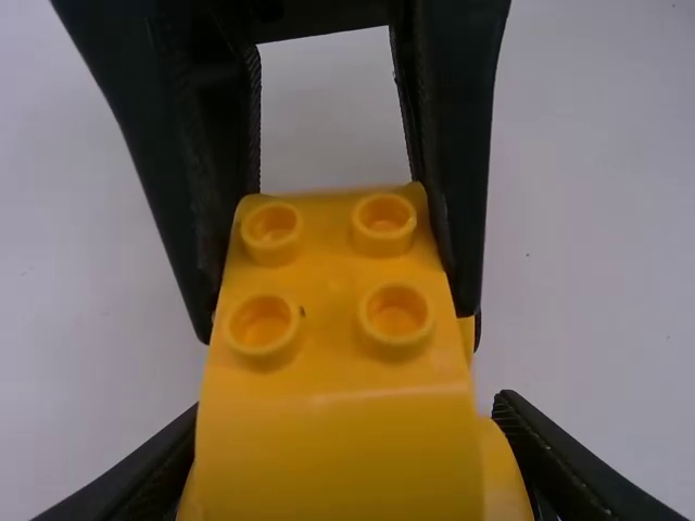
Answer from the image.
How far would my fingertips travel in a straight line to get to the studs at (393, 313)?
4.7 cm

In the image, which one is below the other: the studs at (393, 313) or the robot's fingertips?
the robot's fingertips

